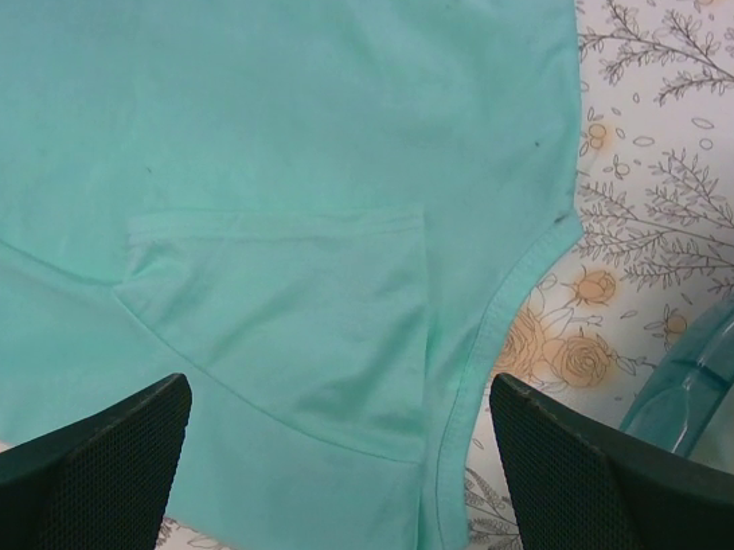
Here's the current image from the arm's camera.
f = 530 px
1. Turn this picture through a half turn: is the floral-printed table cover near column 675, row 144 then on the left or right of it?
Left.
2. Which side of the floral-printed table cover near column 675, row 144 would you tap to send it toward the middle of the picture, left or right?
Right.
